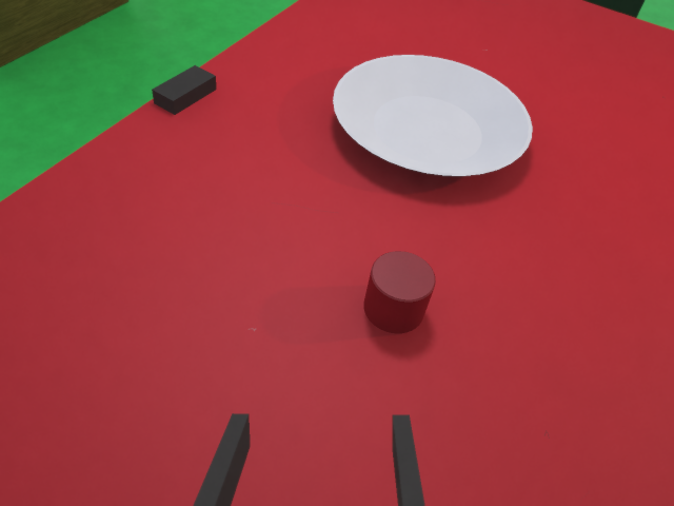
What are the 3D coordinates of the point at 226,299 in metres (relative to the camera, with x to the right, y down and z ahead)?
(-0.067, 0.028, 0.363)

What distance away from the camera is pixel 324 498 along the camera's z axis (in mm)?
291

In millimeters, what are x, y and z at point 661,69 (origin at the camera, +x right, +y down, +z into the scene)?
(329, -186, 606)

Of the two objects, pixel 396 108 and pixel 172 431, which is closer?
pixel 172 431

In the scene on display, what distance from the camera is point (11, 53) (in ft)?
6.42

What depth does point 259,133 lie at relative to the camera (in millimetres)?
472

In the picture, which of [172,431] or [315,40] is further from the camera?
[315,40]

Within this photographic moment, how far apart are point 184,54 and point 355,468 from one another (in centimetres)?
205.6

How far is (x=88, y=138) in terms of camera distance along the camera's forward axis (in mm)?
1765

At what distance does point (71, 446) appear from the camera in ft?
0.97

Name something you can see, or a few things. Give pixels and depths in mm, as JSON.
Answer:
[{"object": "plate", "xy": [432, 115], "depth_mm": 505}, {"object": "cylinder", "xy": [398, 291], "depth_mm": 338}, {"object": "block", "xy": [184, 90], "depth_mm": 477}]

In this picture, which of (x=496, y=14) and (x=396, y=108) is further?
(x=496, y=14)

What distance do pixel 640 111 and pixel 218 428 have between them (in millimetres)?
471

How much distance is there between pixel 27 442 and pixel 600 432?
0.30m

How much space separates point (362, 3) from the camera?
63.3 centimetres

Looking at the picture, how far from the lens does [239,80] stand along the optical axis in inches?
20.34

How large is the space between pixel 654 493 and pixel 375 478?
14.6 cm

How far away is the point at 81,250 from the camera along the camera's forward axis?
0.38 meters
